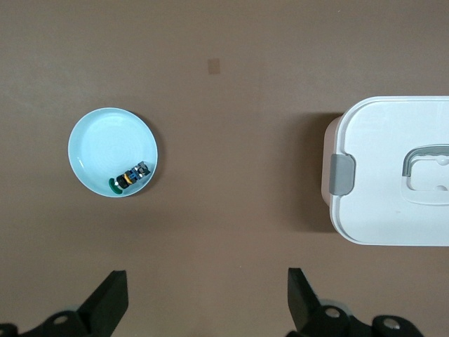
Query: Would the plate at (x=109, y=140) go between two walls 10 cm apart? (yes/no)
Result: no
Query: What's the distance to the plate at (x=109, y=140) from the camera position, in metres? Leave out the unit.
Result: 0.570
